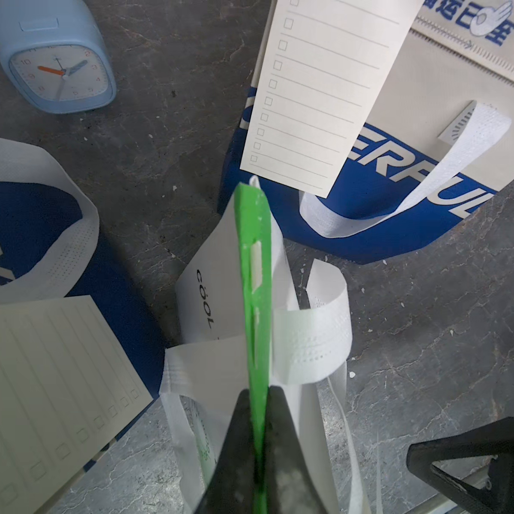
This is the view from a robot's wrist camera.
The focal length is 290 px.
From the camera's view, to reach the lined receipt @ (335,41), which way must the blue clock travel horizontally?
right

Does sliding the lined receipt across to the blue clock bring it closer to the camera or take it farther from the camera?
farther

